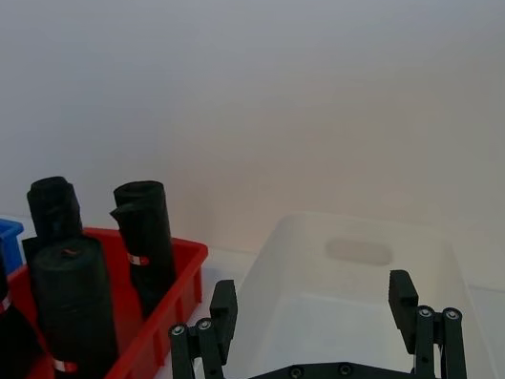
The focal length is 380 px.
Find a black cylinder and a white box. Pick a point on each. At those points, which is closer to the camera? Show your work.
Black cylinder: at (140, 212), depth ≈ 36.1 cm
White box: at (312, 295), depth ≈ 47.0 cm
Depths: 36.1 < 47.0
Closer: black cylinder
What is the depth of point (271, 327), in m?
0.419
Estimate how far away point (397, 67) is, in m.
0.426
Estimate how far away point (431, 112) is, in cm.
43.7
